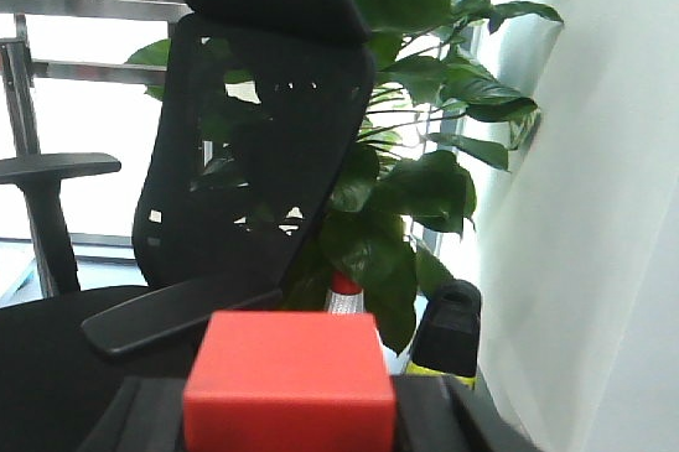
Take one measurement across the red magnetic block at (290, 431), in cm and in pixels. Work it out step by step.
Physical size ≈ 3.0 cm
Endpoints: (183, 431), (394, 431)
Size in pixels = 394 − 183 = 211 px
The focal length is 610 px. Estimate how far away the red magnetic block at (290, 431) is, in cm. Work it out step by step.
Depth = focal length × physical size / size in pixels = 610 × 3.0 / 211 = 8.7 cm
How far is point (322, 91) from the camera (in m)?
0.89
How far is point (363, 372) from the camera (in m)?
0.09
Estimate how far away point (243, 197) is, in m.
0.98
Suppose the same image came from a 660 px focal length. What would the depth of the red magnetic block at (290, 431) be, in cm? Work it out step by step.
Depth = focal length × physical size / size in pixels = 660 × 3.0 / 211 = 9.4 cm
